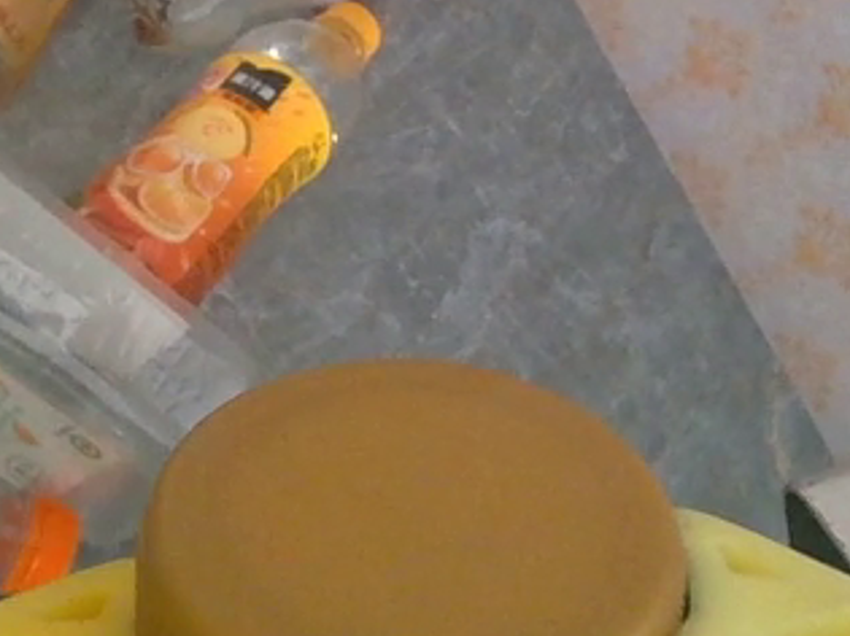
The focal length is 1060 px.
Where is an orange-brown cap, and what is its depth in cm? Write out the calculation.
Position in the image: (414, 572)
Endpoints: (138, 602), (681, 602)
Size in pixels = 681 - 138 = 543 px
Actual size ≈ 3.6 cm
Distance = focal length · actual size / size in pixels = 1060 · 3.6 / 543 = 7.0 cm
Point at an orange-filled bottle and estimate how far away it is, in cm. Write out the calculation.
Position in the image: (263, 122)
Endpoints: (197, 85), (300, 188)
Size in pixels = √((300 - 197)² + (188 - 85)²) = 146 px
Actual size ≈ 5.8 cm
Distance = focal length · actual size / size in pixels = 1060 · 5.8 / 146 = 42.1 cm
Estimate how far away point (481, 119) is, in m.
0.59
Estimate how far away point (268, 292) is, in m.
0.46
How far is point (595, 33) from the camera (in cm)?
69.5
